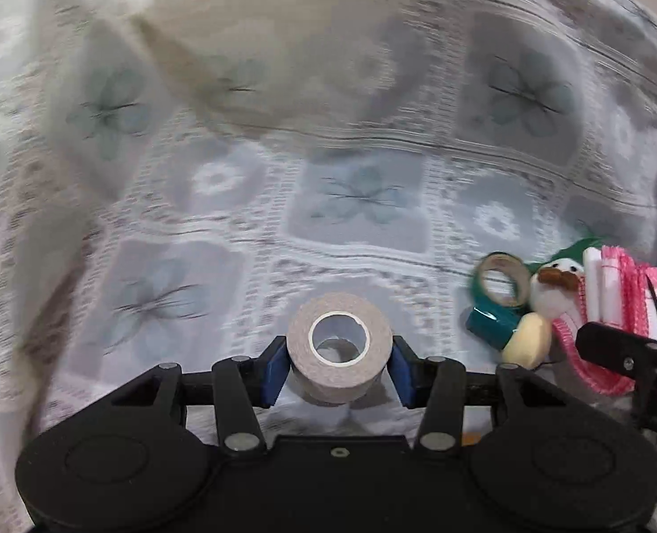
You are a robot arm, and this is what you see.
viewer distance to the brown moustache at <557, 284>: 7 in.
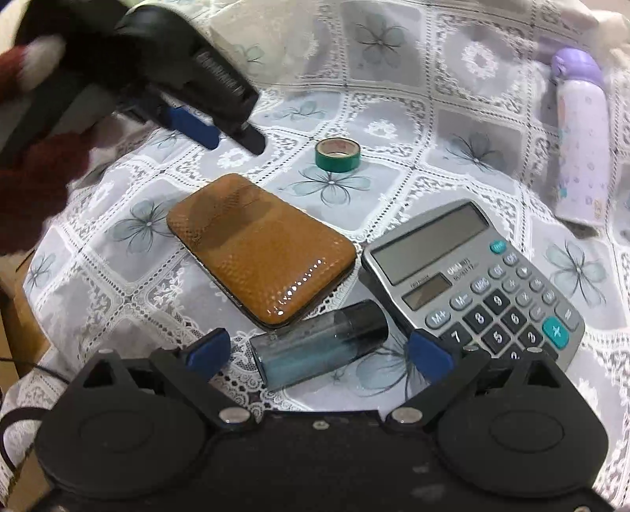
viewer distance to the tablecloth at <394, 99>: 13 in.
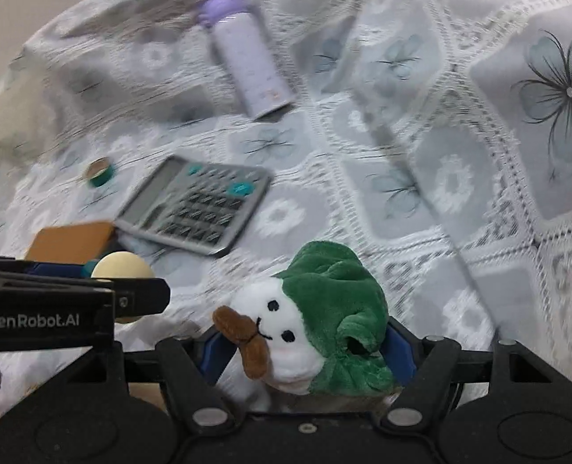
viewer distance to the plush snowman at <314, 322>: 5 in.
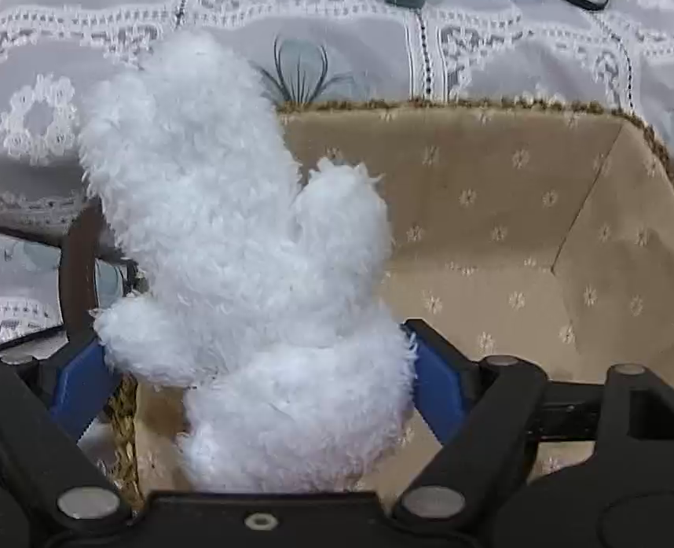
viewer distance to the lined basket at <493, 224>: 12 in.
